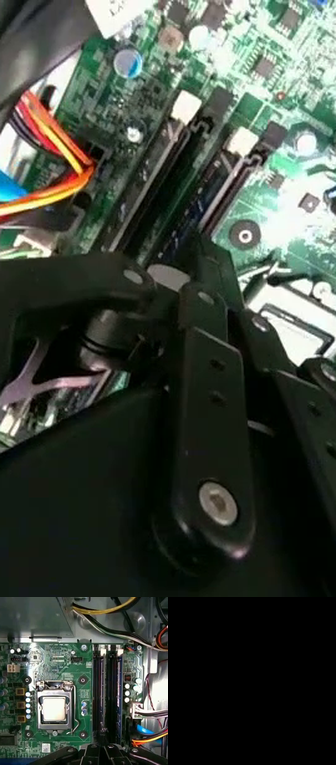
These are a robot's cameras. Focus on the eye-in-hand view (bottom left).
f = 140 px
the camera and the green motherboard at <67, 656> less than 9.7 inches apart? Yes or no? yes
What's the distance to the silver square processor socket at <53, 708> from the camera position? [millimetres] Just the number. 184
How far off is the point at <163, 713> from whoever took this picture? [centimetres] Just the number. 13.9
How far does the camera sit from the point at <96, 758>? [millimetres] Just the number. 84
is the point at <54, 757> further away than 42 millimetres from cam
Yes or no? yes
